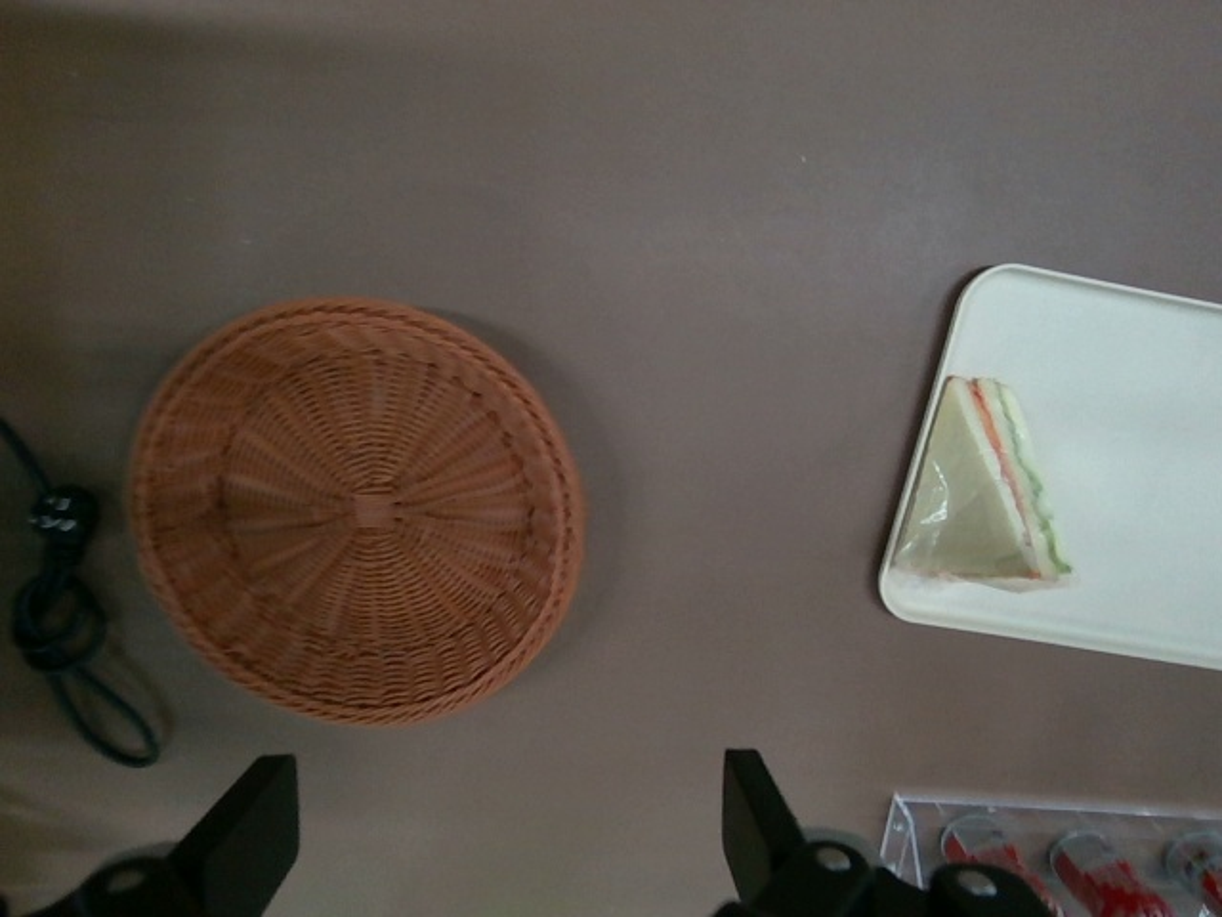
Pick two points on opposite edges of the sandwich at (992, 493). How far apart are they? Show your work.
True size ~ 13.6 cm
Opposite edges: (980, 581), (1008, 392)
Size in pixels = sqrt((1008 - 980)**2 + (581 - 392)**2) = 191 px
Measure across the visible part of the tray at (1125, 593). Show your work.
True size ~ 27.0 cm
Opposite edges: (1047, 642), (1102, 283)
Size in pixels = sqrt((1102 - 1047)**2 + (642 - 283)**2) = 363 px
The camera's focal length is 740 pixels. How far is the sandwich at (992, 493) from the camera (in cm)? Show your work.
Depth = focal length * true size / size in pixels = 740 * 13.6 / 191 = 52.7 cm
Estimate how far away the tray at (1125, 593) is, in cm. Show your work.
Depth = focal length * true size / size in pixels = 740 * 27.0 / 363 = 55.0 cm
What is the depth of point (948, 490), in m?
0.54
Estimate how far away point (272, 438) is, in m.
0.51
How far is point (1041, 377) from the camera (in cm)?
52.6
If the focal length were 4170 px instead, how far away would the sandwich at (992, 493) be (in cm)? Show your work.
Depth = focal length * true size / size in pixels = 4170 * 13.6 / 191 = 296.9 cm
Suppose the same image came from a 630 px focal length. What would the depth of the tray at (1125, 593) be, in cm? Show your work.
Depth = focal length * true size / size in pixels = 630 * 27.0 / 363 = 46.9 cm
